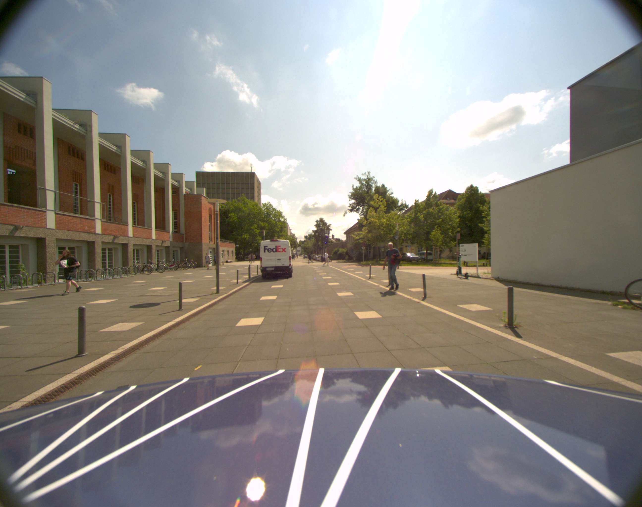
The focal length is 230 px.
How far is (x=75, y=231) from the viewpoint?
1420 cm

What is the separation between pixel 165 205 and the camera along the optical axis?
89.3 ft

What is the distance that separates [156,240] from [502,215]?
2730cm

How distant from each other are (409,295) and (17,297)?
15.6m

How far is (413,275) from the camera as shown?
49.2 ft

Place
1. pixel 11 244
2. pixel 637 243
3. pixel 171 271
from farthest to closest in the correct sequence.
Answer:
pixel 171 271
pixel 11 244
pixel 637 243

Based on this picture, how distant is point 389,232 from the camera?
28.3 meters

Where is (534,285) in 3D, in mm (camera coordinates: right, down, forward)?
(8738, 1229, 9285)

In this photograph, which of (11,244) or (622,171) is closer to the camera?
(622,171)

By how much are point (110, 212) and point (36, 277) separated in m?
9.73

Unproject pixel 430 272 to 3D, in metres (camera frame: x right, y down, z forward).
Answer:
(7.96, 1.24, 16.59)

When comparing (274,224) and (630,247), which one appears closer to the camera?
(630,247)

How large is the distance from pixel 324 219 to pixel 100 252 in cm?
3861

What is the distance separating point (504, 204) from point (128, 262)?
85.0ft

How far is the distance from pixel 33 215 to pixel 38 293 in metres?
4.95

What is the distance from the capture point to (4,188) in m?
12.9

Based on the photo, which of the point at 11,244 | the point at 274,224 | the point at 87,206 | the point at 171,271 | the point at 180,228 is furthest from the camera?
the point at 274,224

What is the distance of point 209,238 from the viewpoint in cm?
2974

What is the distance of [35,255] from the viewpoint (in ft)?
40.9

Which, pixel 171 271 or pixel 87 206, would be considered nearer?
pixel 87 206

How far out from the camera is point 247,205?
6374 centimetres

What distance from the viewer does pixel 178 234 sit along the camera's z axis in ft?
84.9

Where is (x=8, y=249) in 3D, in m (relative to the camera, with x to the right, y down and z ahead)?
(-16.15, -0.32, 11.58)
